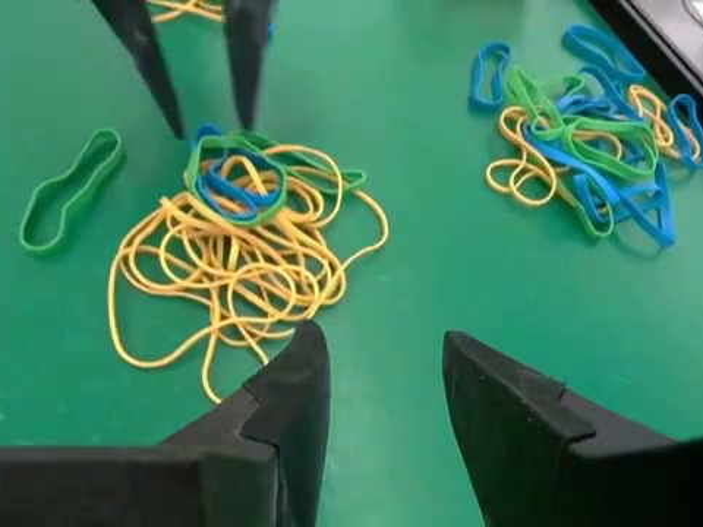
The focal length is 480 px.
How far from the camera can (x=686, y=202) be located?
32.2 centimetres

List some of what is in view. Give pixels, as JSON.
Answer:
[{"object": "single green band", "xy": [69, 192]}]

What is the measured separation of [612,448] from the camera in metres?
0.06

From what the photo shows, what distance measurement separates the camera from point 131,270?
219mm

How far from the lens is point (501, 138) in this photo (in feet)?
1.04

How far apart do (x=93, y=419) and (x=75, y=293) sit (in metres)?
0.06

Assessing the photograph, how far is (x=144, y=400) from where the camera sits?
191mm

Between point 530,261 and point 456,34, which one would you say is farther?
point 456,34

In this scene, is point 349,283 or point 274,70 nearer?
point 349,283

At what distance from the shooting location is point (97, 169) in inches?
9.39

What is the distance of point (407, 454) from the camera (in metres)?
0.20

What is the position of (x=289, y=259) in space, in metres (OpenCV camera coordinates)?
(-0.031, -0.002, 0.239)

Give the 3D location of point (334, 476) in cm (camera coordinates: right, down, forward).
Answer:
(-0.7, 8.6, 19.0)

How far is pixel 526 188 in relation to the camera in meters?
0.30

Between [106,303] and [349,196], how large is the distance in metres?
0.13

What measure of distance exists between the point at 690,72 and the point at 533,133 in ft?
0.61

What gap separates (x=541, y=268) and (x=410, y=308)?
3.32 inches

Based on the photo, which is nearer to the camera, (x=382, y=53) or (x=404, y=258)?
(x=404, y=258)
